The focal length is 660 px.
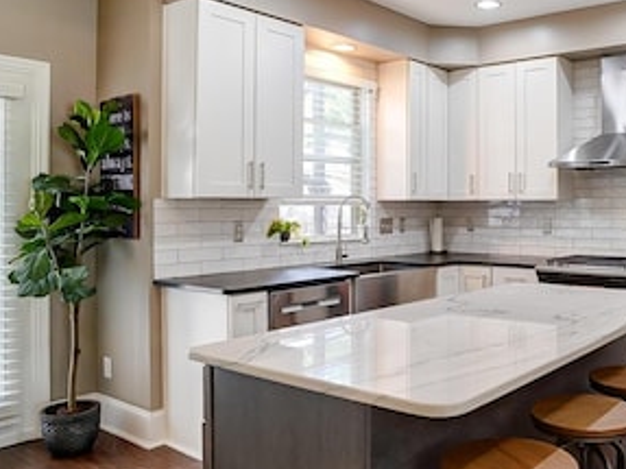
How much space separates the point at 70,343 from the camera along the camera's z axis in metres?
4.27

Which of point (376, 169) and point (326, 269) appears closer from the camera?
point (326, 269)

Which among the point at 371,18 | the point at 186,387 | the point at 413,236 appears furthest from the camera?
the point at 413,236

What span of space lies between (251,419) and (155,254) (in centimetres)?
221

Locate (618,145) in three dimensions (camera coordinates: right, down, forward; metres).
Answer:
(2.17, -0.64, 4.42)

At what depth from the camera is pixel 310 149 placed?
195 inches

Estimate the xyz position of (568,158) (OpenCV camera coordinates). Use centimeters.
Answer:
(189, -57, 466)

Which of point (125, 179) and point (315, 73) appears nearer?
point (125, 179)

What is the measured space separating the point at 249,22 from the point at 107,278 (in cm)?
175

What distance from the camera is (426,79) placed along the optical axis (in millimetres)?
5262

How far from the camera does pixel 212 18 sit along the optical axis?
3768 millimetres

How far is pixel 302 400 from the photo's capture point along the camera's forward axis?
1775 mm

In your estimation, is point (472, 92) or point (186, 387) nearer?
point (186, 387)

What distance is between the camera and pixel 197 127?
3.79 meters

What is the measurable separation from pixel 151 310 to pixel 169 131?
3.31 feet

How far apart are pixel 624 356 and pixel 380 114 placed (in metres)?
3.00

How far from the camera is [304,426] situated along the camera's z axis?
1770 millimetres

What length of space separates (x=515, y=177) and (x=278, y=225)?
1.92m

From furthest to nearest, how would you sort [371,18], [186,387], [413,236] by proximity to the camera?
[413,236], [371,18], [186,387]

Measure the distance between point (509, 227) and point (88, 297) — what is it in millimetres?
3302

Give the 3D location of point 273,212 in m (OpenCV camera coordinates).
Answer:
(-0.24, -0.15, 4.67)

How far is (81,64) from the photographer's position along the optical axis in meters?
4.32

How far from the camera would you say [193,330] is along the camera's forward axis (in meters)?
3.79
